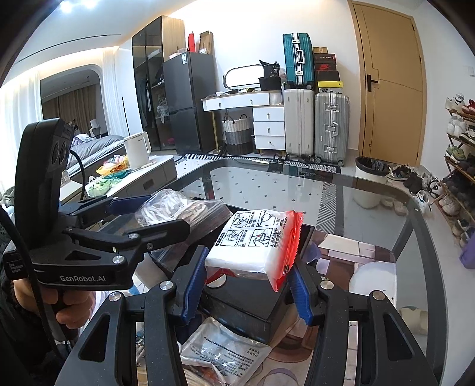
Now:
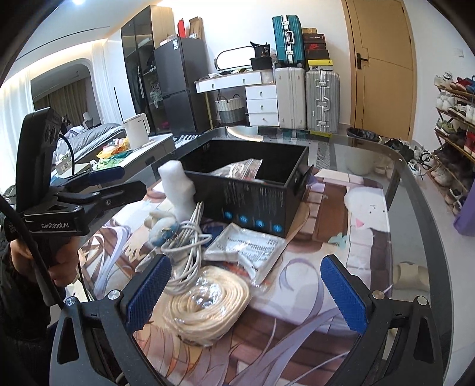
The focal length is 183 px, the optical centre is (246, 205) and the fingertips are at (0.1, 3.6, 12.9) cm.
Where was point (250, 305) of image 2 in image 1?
out of view
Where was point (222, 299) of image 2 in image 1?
out of view
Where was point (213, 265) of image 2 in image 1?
[186, 368]
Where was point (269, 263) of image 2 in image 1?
[245, 377]
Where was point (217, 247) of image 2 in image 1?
[190, 350]
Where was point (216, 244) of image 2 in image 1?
[190, 346]
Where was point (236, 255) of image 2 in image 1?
[210, 364]
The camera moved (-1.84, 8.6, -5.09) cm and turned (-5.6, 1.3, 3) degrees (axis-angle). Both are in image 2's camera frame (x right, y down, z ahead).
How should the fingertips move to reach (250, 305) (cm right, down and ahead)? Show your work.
Match in image 1: out of view, so can't triangulate
Depth ≈ 15.3 cm
Right of the camera ≈ 0.4 cm
Down from the camera ≈ 9.4 cm
From the fingertips = (right, down, depth) − fingertips = (0.4, 9.4, 15.3) − (0.1, 3.6, 12.9) = (0.3, 5.8, 2.4) cm
Between the fingers? no
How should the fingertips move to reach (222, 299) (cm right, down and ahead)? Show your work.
Match in image 1: out of view, so can't triangulate
Depth ≈ 14.0 cm
Right of the camera ≈ -2.1 cm
Down from the camera ≈ 8.0 cm
From the fingertips = (right, down, depth) − fingertips = (-2.1, 8.0, 14.0) − (0.1, 3.6, 12.9) = (-2.2, 4.4, 1.1) cm
Between the fingers? no
